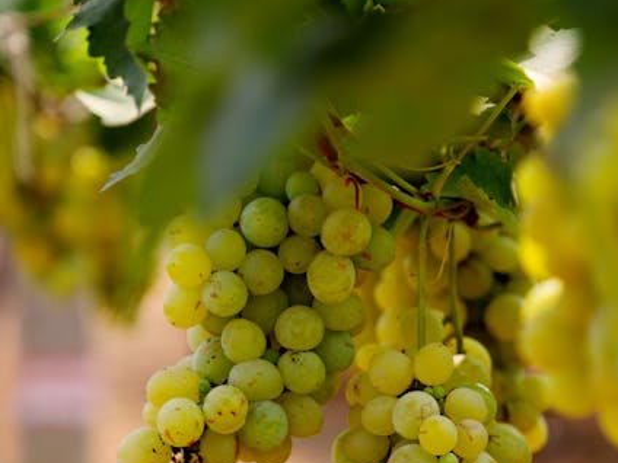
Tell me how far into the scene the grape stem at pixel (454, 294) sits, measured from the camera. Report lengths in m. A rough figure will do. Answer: I'd estimate 0.71m.
